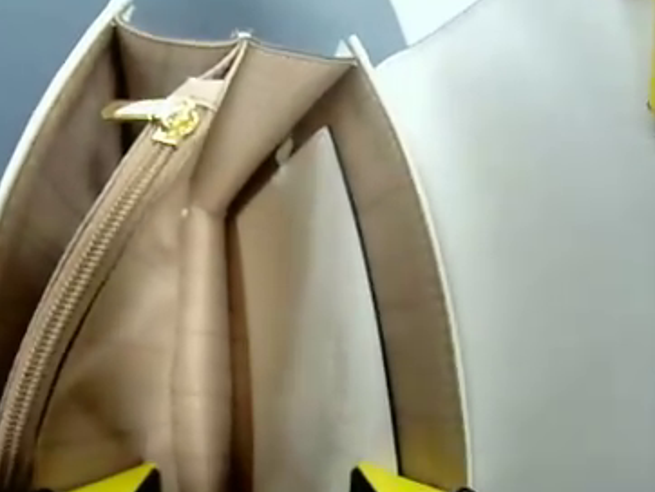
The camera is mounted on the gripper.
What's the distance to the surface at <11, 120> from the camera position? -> Around 140 mm.
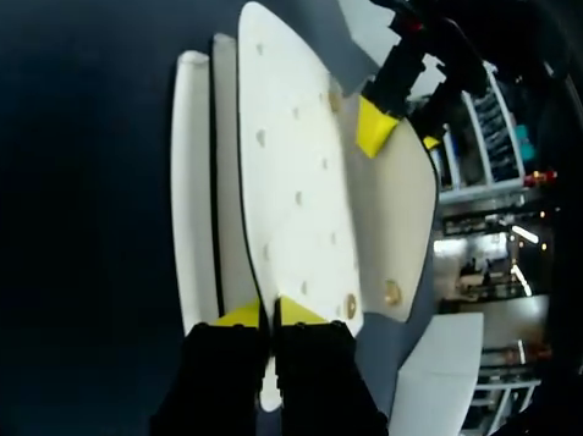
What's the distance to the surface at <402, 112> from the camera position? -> Around 157 mm.
